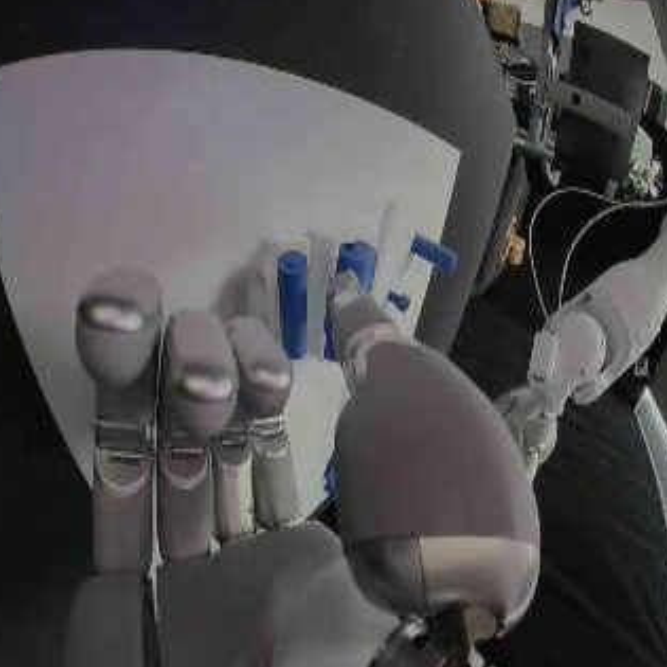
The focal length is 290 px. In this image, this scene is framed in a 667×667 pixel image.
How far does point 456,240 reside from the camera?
40.6 centimetres

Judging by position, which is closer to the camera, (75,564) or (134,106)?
(134,106)

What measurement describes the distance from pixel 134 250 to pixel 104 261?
1.2 cm

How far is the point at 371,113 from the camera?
6.25 inches

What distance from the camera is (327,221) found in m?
0.164

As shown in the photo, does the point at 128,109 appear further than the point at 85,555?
No

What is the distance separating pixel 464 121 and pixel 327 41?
24.1 cm

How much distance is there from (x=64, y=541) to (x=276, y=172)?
0.199 m

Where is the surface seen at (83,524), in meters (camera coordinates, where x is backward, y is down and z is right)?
(-0.103, 0.084, -0.137)

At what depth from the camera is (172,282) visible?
10.5 centimetres

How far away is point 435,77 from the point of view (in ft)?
0.668

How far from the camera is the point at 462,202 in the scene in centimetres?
37.1

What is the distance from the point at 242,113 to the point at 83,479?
158 mm

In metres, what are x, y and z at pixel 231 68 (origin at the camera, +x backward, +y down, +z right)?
(-0.089, -0.084, -0.037)

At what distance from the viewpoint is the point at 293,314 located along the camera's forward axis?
0.139 m

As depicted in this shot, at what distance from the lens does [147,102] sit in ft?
0.235

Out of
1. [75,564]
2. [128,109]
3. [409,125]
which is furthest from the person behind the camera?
[409,125]
